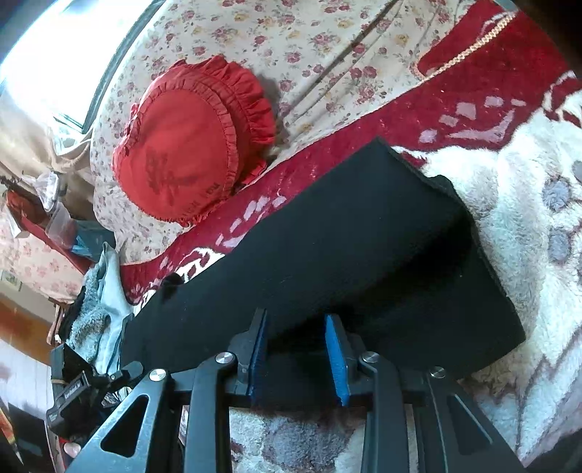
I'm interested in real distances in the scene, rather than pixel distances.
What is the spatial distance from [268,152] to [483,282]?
420mm

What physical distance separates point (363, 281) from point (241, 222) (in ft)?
0.65

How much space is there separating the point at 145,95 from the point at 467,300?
516 millimetres

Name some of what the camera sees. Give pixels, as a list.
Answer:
- pants (327, 247)

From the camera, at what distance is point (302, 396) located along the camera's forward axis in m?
0.12

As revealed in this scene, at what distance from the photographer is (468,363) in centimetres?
7.5

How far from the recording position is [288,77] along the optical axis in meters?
0.31

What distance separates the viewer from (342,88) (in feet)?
0.99

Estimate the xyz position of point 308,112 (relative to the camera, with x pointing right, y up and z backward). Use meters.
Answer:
(0.031, 0.262, -0.346)

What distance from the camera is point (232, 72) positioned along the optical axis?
0.902 feet

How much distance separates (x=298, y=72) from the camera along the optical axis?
0.30 metres

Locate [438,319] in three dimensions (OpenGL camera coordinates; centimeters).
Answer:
(7.4, -3.1, -9.2)

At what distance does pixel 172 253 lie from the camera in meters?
0.42

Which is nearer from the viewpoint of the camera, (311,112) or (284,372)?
(284,372)

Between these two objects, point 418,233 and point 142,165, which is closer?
point 418,233

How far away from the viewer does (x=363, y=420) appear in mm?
96

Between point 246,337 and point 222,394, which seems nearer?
point 222,394

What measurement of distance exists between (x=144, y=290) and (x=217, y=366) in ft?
1.99
